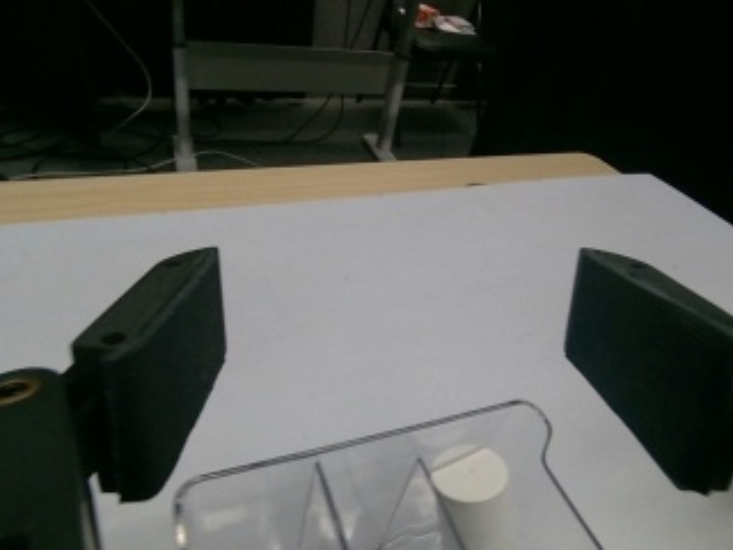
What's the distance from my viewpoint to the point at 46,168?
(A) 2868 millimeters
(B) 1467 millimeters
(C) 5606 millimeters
B
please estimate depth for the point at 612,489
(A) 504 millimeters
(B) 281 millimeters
B
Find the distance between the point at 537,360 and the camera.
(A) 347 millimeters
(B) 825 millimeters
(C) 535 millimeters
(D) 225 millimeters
A
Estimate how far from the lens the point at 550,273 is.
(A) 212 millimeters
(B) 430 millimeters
B
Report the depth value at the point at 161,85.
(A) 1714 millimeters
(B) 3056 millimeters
A
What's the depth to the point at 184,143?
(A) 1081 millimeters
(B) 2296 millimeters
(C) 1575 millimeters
C
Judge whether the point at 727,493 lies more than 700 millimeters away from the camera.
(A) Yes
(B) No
B
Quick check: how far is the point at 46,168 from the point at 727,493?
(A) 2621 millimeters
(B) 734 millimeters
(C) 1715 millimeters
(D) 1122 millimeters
C
